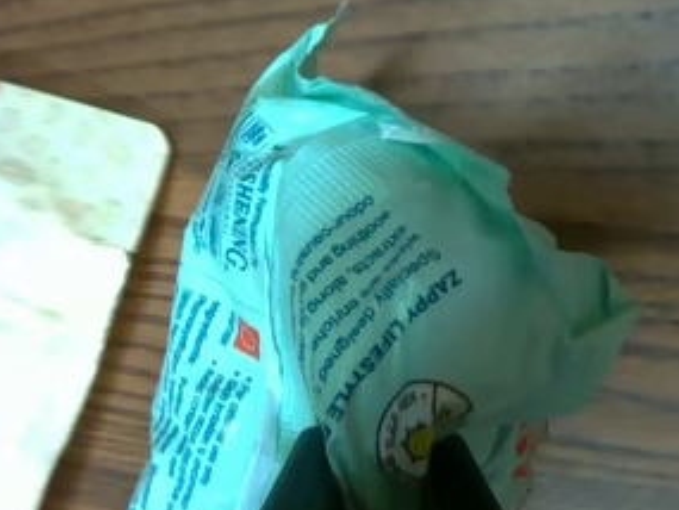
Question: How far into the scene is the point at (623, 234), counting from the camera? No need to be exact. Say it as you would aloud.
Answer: fourteen centimetres

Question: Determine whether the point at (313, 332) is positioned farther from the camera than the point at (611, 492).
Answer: nope

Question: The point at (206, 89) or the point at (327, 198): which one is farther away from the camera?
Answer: the point at (206, 89)

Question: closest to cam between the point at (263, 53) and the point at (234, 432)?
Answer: the point at (234, 432)

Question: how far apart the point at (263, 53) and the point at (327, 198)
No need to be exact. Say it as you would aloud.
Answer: seven centimetres

